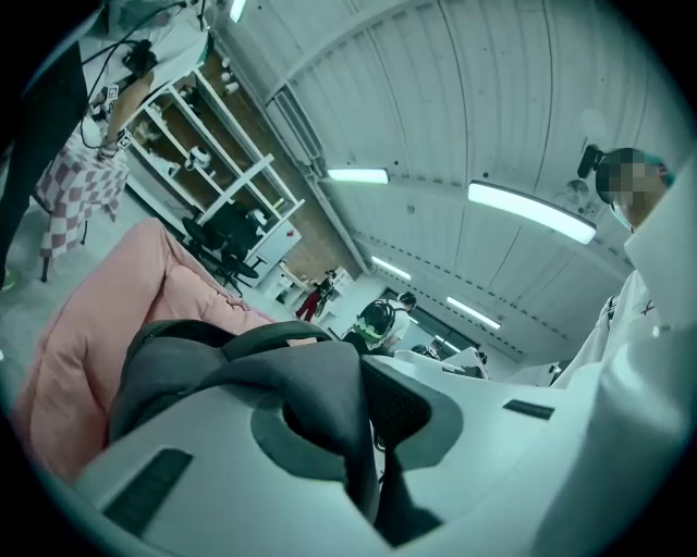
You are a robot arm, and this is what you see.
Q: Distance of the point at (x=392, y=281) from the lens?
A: Around 196.9 in.
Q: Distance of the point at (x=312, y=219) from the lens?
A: Around 154.2 in.
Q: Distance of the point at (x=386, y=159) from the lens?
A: Around 79.2 in.
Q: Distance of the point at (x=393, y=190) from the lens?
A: Around 88.3 in.
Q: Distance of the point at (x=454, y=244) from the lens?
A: Around 94.6 in.
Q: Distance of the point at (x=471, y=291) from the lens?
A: Around 110.3 in.
